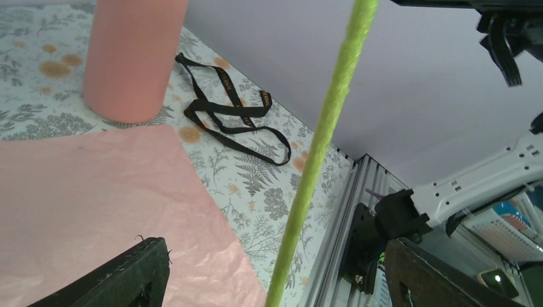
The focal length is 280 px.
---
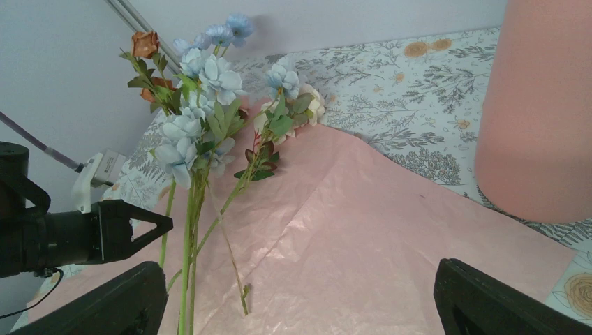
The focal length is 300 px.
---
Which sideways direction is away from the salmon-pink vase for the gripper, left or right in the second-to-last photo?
right
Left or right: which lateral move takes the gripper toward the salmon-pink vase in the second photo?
right
